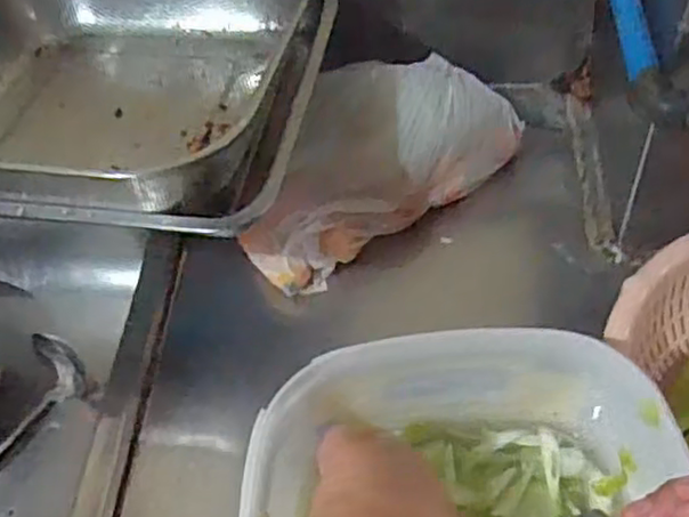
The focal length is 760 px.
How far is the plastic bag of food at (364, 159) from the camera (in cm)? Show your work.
Edge pixels: (241, 247), (486, 84)
Real size ≈ 25.3 cm
Size in pixels = √((486 − 241)² + (247 − 84)²) = 294 px
Depth = focal length × real size ÷ size in pixels = 760 × 25.3 ÷ 294 = 65.4 cm
